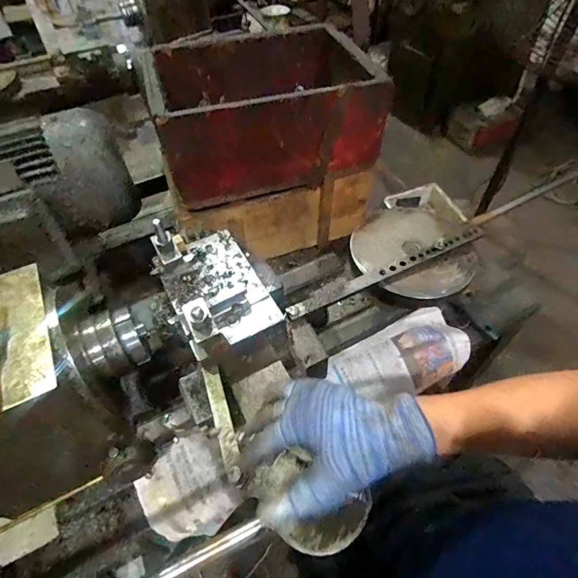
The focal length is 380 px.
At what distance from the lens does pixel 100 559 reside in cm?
52.6

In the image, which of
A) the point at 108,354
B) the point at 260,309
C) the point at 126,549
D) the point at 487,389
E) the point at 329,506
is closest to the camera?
the point at 329,506

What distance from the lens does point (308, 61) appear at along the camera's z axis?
73.9 cm

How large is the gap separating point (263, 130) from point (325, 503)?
48.9 cm

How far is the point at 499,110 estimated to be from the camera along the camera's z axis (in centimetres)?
222.3

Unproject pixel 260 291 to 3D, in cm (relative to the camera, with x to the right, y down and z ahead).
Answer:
(-3.6, 0.4, 48.5)

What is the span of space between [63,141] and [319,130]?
0.390m

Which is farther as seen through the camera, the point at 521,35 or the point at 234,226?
the point at 521,35

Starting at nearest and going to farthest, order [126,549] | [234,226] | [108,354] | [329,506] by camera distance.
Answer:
[329,506] → [108,354] → [126,549] → [234,226]

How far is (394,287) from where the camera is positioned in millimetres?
553

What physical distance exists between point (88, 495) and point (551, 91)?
2.818 m

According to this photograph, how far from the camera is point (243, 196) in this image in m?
0.636

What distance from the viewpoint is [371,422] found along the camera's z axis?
290mm

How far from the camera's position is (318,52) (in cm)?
72.8

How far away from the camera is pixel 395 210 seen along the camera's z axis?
658 millimetres

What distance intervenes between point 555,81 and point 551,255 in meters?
1.131

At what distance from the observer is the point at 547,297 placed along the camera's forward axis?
161.9 centimetres

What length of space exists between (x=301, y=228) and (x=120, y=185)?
0.328 m

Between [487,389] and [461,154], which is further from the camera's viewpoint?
[461,154]

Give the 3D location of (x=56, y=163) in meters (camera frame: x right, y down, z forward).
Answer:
(-0.343, -0.185, 0.567)

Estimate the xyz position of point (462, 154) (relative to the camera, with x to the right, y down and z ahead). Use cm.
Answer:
(100.4, -78.0, 222.6)

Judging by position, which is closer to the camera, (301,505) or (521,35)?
(301,505)

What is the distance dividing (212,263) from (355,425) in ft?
1.026
